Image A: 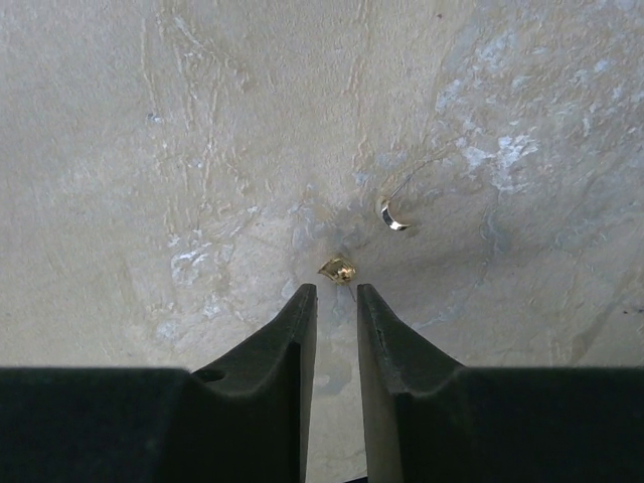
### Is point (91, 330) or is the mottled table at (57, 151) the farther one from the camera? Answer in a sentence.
Point (91, 330) is farther.

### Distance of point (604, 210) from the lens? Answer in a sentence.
I'd estimate 147 mm.

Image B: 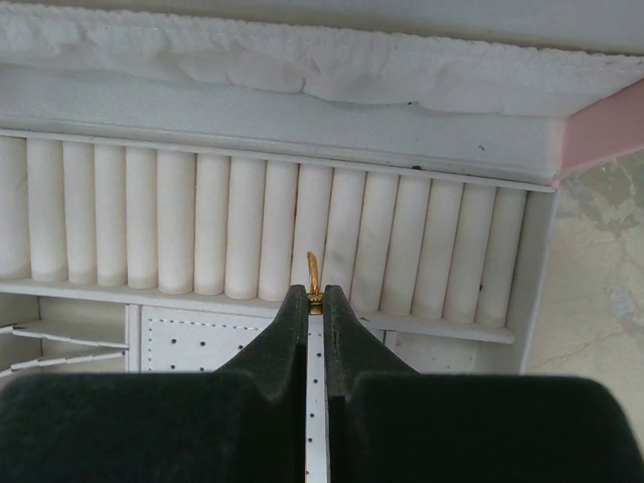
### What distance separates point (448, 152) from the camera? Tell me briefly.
160 mm or so.

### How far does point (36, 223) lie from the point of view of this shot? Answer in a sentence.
It's roughly 177 mm from the lens.

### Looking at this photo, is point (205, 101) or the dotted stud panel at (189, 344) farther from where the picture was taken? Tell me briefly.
The dotted stud panel at (189, 344).

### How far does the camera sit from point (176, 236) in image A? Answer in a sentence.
It's about 161 mm away.

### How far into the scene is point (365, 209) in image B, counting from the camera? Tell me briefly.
Somewhere near 177 mm.

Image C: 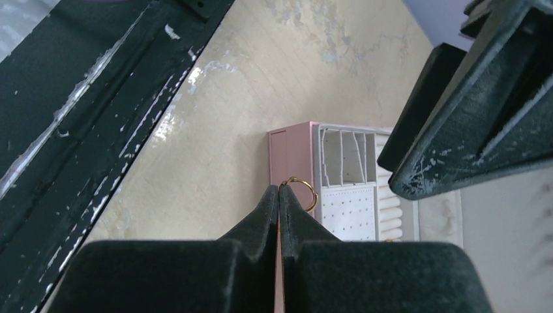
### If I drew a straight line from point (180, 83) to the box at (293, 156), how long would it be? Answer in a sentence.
That's roughly 137 mm.

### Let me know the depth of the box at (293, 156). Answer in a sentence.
I'd say 301 mm.

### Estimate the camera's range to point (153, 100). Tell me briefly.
Roughly 268 mm.

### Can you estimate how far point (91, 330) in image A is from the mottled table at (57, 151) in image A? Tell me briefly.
roughly 72 mm

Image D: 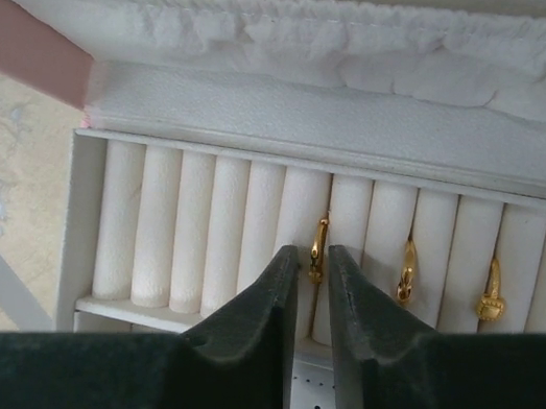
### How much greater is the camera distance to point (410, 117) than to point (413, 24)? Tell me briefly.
44 mm more distance.

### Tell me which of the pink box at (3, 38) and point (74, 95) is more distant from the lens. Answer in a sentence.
Point (74, 95) is further away.

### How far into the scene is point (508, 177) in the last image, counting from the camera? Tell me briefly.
Maybe 120 mm.

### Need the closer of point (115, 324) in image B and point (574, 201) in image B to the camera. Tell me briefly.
Point (115, 324) in image B, it seems.

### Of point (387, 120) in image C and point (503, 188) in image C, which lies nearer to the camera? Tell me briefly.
Point (503, 188) in image C.

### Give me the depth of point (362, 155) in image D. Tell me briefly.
Roughly 132 mm.

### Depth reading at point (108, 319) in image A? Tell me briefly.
Maybe 176 mm.

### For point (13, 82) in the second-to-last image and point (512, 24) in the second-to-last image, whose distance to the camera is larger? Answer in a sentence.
Point (13, 82) in the second-to-last image is further.

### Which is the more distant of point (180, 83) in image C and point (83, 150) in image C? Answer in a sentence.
Point (180, 83) in image C sits farther back.

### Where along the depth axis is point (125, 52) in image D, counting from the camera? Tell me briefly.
Depth: 134 mm.

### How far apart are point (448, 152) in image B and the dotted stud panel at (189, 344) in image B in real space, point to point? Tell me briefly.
128 mm

